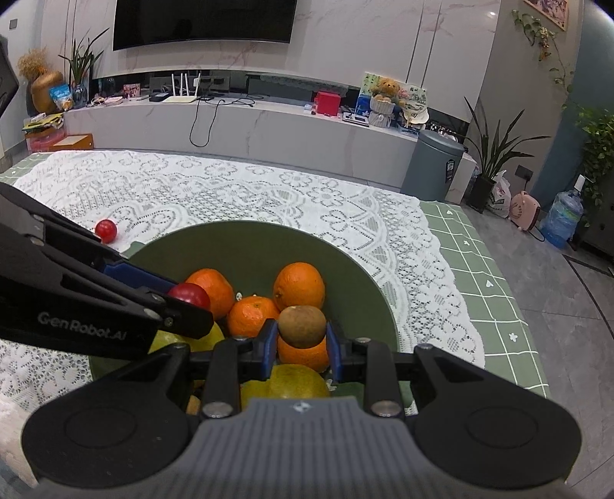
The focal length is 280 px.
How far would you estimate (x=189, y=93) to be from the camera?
1484 mm

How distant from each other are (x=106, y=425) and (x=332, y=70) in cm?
179.7

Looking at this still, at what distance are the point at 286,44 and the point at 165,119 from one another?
830mm

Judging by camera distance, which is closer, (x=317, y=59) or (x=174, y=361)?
(x=174, y=361)

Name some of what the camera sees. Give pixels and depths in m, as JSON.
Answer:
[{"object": "green bowl", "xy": [357, 276], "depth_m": 0.218}, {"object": "brown kiwi", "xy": [302, 326], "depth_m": 0.143}]

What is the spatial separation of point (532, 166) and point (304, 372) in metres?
2.361

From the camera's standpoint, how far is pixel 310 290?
21.8 centimetres

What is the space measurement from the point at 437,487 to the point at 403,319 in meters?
0.273

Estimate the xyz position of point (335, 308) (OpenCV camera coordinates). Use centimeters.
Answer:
(2.8, 4.1, 23.3)

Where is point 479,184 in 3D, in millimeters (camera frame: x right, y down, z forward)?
(1123, -470, 1529)

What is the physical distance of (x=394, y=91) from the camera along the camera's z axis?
1.404 m

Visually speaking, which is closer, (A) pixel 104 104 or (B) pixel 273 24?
(B) pixel 273 24

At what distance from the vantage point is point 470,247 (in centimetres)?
43.0

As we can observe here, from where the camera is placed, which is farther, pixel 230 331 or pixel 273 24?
pixel 273 24

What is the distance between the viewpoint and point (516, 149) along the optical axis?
1.492m

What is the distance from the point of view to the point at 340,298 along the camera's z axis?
23.0 cm

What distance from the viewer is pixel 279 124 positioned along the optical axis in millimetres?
1424

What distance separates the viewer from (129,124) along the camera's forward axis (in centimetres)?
143.2
